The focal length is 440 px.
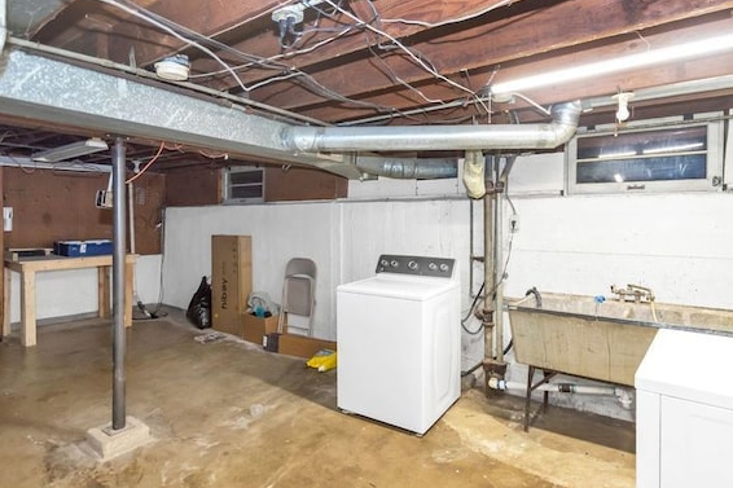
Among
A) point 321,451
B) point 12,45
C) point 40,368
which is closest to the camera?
point 12,45

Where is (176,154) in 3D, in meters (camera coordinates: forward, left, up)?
(4.74, 2.05, 0.97)

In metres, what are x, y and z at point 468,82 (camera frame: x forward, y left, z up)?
(2.24, -0.52, 0.83)

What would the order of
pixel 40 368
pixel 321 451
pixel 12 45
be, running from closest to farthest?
pixel 12 45 < pixel 321 451 < pixel 40 368

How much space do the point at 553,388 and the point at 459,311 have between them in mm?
836

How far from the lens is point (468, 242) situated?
3.73 m

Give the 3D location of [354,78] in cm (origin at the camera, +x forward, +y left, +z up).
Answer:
(228, 6, 86)

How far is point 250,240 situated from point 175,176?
6.47 feet

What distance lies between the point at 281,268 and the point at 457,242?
2.26 meters

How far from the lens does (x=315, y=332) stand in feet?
15.7

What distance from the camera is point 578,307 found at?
3235 mm

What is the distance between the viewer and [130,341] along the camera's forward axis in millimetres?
4995

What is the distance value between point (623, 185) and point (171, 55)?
2930mm

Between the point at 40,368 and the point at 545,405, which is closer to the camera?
the point at 545,405

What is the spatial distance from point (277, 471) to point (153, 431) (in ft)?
3.35

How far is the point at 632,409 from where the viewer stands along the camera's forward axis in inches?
122

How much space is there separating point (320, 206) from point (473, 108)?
240 cm

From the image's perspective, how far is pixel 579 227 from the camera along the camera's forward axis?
324 centimetres

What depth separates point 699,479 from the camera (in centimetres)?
119

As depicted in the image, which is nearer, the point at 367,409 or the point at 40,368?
the point at 367,409

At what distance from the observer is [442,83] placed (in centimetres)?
227

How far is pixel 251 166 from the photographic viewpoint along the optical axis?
17.7ft
